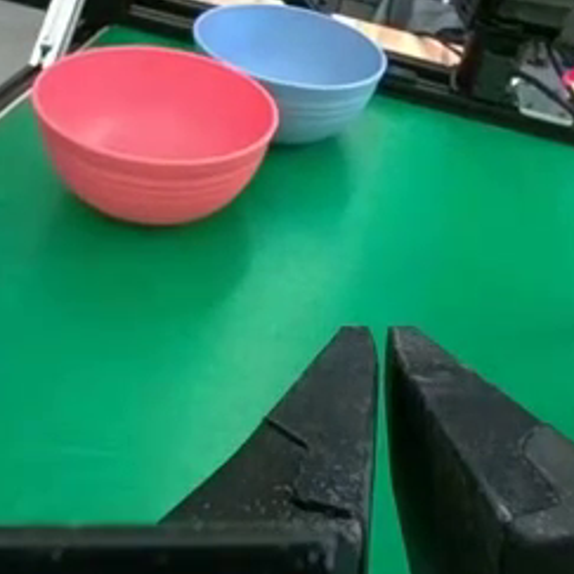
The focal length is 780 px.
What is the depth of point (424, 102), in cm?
73.3
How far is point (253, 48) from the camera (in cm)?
66.3
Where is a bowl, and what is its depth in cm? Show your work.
Position in the image: (154, 119)
Edges: (41, 134), (272, 134)
Apparent size = 272 - 41 = 231 px
Physical size ≈ 14.9 cm
Depth = focal length × physical size / apparent size = 780 × 14.9 / 231 = 50.3 cm
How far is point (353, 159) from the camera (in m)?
0.62
